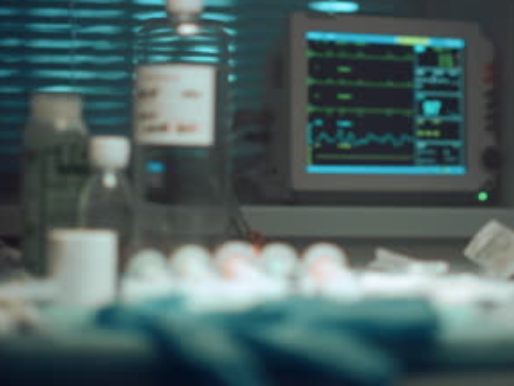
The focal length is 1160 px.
* **the monitor bezel at (x=389, y=179) z-depth (meters):** 1.35
* **3D dist the patient monitor at (x=383, y=110) to the small glass vial at (x=52, y=170) (meters):** 0.49
* **the white lid at (x=55, y=105) camera range (meters):** 0.97
* **the small glass vial at (x=52, y=170) depth value (meters):** 0.97
* **depth at the patient monitor at (x=383, y=110) (meters):** 1.37
* **the point at (x=59, y=29)/the point at (x=112, y=218) farther from lens:** point at (x=59, y=29)
* **camera-to-point at (x=404, y=169) distance (meters):** 1.36
* **the point at (x=204, y=160) distance to camera (meters):** 1.12
